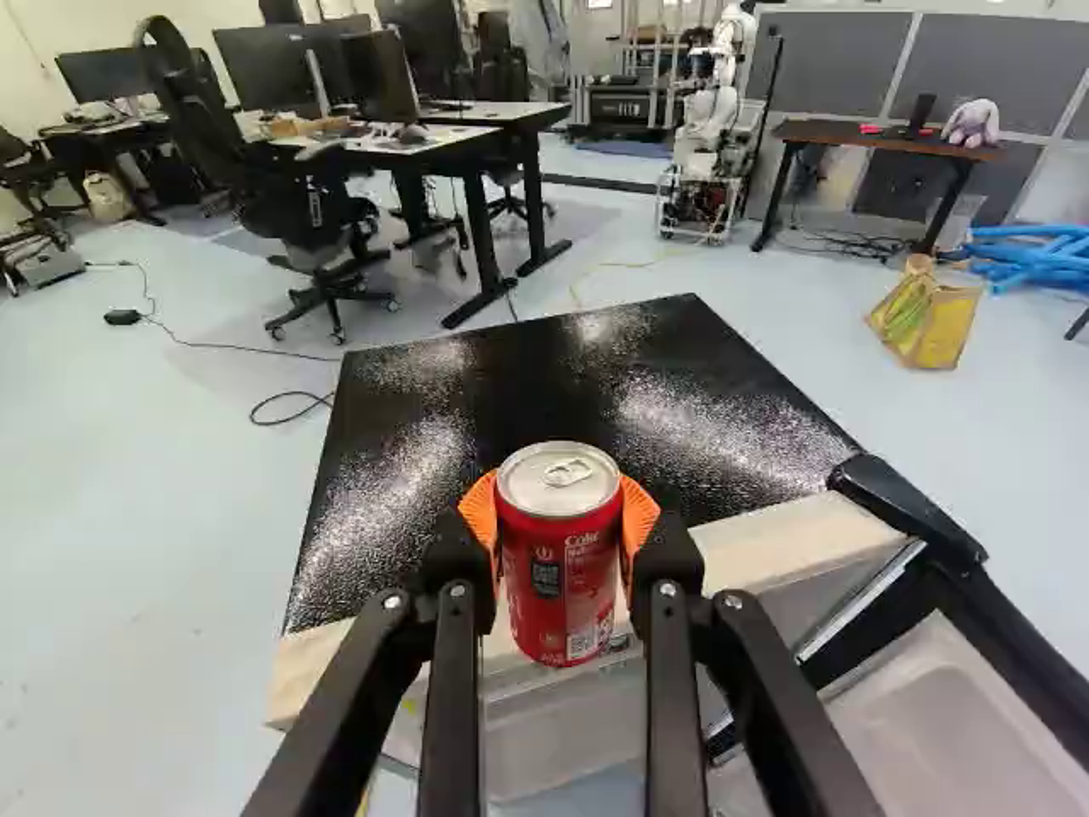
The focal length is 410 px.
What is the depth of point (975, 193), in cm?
232.0
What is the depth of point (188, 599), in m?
1.08
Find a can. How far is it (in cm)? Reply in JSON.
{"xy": [564, 594], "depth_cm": 17.9}
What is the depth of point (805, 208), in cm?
288.1
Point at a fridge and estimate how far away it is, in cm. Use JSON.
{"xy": [528, 365], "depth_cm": 47.9}
